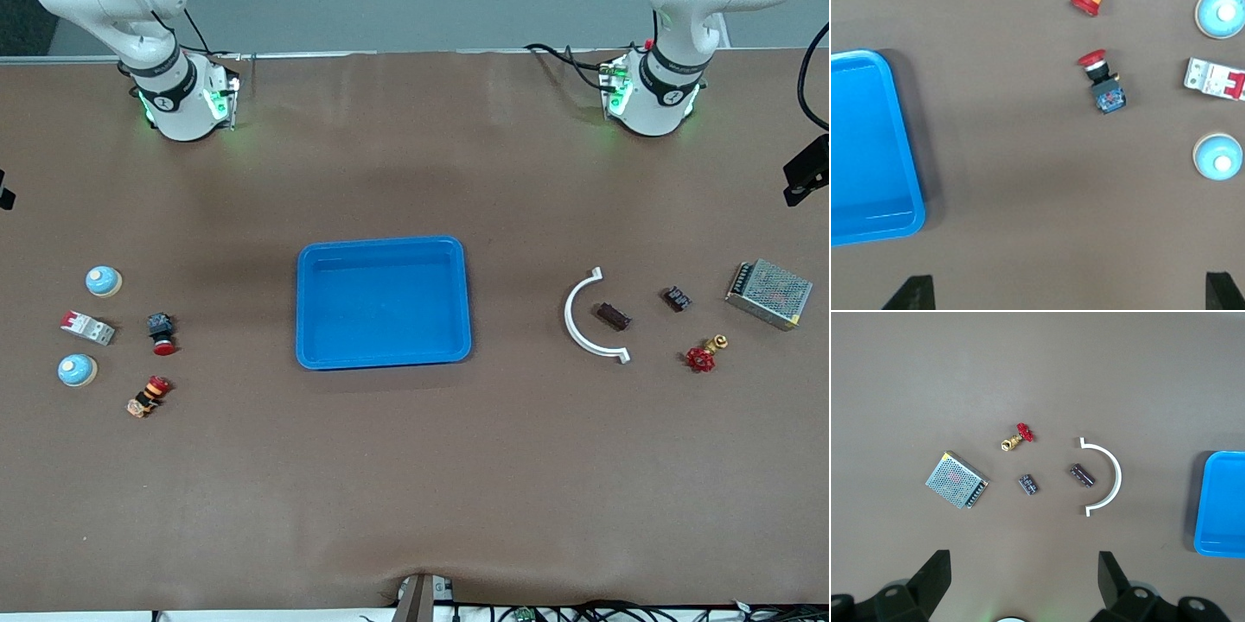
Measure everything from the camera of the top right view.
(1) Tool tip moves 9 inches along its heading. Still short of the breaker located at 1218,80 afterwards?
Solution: yes
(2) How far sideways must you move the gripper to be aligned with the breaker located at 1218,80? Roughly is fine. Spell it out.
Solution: six inches right
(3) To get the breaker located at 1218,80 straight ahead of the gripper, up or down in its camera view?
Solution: up
